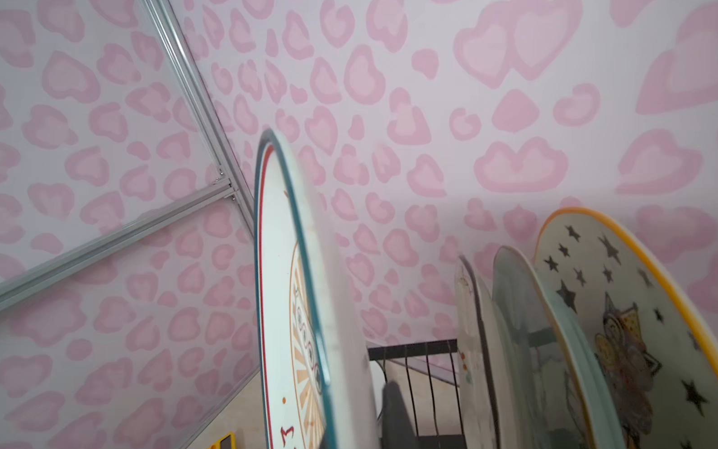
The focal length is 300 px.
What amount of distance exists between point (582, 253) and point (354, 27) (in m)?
0.375

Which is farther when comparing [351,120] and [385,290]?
[385,290]

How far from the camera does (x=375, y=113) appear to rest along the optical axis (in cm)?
45.1

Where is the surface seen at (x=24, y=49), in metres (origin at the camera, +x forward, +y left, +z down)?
(0.482, 0.515, -0.253)

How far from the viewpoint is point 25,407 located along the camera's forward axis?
0.493 meters

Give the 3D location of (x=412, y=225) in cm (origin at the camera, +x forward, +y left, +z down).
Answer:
(49.8, -8.8, 0.3)

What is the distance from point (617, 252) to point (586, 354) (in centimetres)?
6.1

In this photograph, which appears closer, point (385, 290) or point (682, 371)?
point (682, 371)

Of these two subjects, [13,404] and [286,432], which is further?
[13,404]

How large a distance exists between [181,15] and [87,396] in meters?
0.688

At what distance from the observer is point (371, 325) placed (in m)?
0.689

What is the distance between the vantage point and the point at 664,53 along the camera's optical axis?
0.256m

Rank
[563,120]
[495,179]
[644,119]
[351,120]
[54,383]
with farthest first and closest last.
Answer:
[54,383], [351,120], [495,179], [563,120], [644,119]

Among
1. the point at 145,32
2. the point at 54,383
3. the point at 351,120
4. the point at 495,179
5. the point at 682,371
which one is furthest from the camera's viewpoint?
the point at 145,32

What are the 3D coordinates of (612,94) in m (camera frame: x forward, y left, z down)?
(0.287, -0.243, -0.117)

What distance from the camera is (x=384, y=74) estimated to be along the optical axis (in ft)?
1.366

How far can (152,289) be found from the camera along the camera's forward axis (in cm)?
62.1

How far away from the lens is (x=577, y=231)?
0.203 metres

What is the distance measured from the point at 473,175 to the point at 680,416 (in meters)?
0.299

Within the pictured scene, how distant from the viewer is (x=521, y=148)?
35.3 cm

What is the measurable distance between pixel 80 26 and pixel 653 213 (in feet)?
2.820

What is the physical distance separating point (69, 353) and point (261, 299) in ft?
1.836

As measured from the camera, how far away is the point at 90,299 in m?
0.549
